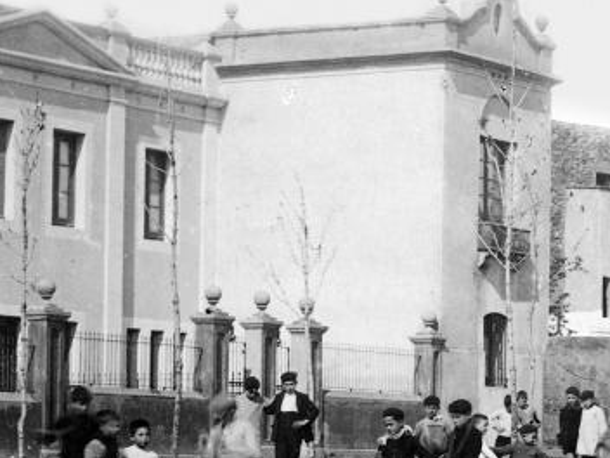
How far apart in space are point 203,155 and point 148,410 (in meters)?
10.0

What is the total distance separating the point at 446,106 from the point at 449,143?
0.73 meters

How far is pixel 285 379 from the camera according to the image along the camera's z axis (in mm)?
24441

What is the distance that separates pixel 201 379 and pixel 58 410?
3.38 m

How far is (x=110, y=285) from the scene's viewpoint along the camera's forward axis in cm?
3757

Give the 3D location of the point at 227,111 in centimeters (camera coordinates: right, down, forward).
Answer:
(-158, -240, 4080)

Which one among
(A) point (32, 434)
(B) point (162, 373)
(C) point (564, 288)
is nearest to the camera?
(A) point (32, 434)

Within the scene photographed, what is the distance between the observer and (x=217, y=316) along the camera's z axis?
32.0 meters

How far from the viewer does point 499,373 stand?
40.8 meters

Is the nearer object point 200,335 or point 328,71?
point 200,335

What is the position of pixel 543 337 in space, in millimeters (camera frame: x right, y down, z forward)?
(5050, 2295, 41620)

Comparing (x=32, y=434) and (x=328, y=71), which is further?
(x=328, y=71)

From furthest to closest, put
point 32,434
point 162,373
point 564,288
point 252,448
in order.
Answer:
point 564,288
point 162,373
point 32,434
point 252,448

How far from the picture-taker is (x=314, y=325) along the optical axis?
34.3 meters

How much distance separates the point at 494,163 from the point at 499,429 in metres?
13.6

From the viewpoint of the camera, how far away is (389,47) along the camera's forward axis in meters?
39.6

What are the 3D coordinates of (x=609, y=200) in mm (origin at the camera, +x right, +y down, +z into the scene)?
(7324, -696, 47268)

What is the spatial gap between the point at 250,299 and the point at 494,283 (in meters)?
5.05

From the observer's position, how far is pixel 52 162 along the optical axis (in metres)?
36.8

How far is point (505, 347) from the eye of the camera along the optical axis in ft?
135

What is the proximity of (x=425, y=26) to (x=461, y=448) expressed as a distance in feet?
71.9

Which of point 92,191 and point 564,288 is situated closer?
point 92,191

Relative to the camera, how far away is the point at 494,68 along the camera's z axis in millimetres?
40640
